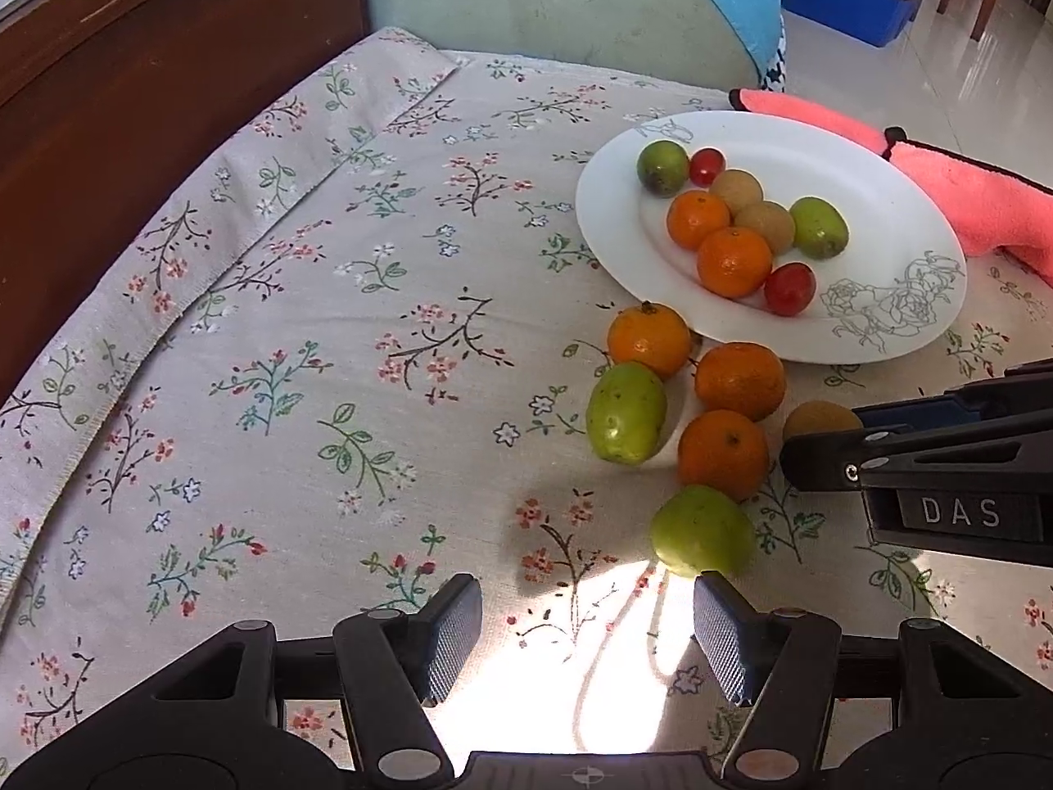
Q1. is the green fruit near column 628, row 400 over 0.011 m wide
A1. Yes

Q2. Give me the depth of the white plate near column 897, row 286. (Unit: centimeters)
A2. The depth is 27.0 cm.

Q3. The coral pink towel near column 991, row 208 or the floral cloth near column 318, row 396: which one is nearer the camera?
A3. The floral cloth is in front.

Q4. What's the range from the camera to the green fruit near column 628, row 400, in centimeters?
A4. Estimated at 20.7 cm.

